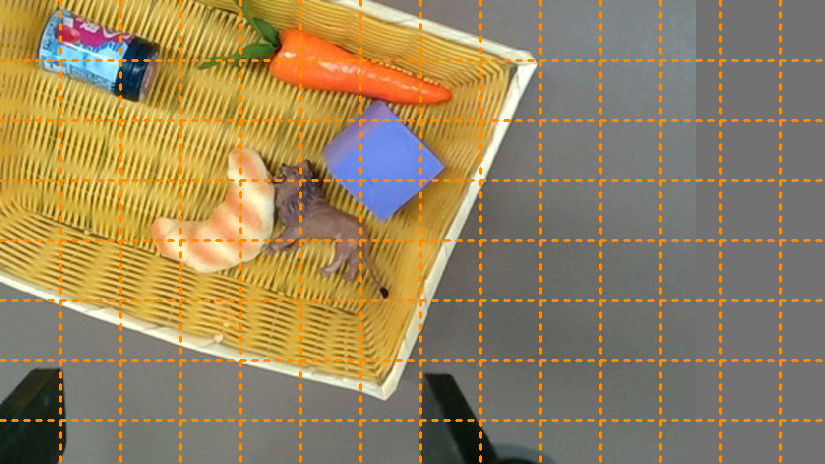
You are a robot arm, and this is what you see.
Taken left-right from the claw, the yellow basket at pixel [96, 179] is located 5.9 in to the left.
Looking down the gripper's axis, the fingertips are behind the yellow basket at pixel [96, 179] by 14.0 in.
